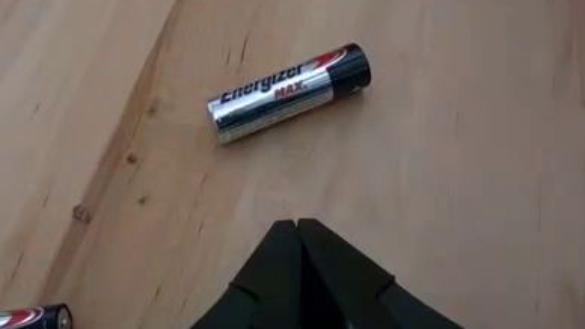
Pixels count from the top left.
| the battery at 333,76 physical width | 0.5 inches |
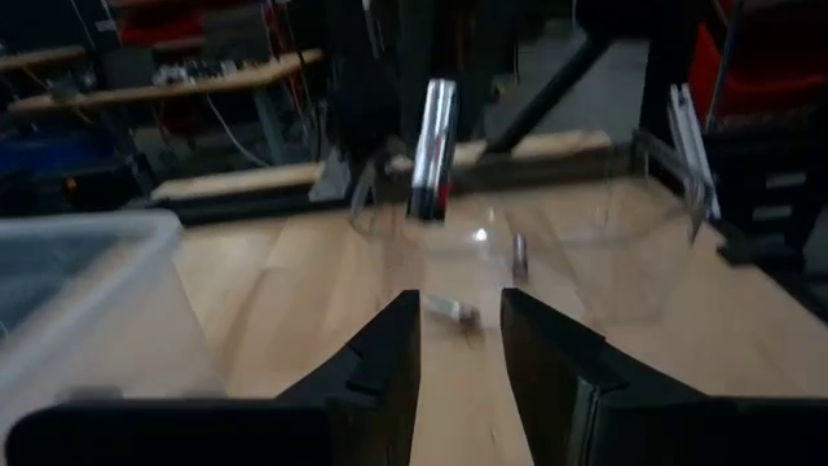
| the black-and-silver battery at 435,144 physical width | 0.5 inches |
